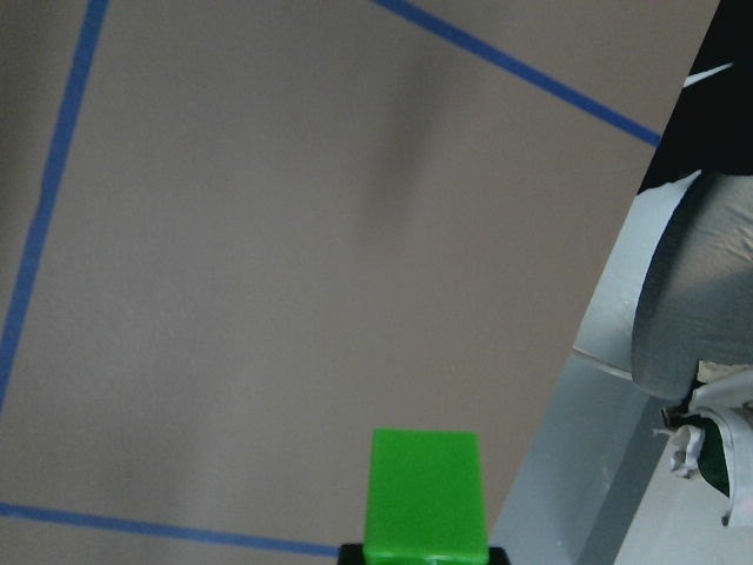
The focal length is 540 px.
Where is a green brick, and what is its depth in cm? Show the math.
Location: (425, 514)
Edges: (368, 497), (482, 497)
Size in pixels = 482 − 368 = 114 px
Actual size ≈ 3.0 cm
Distance = focal length × actual size ÷ size in pixels = 540 × 3.0 ÷ 114 = 14.2 cm
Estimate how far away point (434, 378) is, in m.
0.43
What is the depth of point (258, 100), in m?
0.35
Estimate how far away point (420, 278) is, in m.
0.41
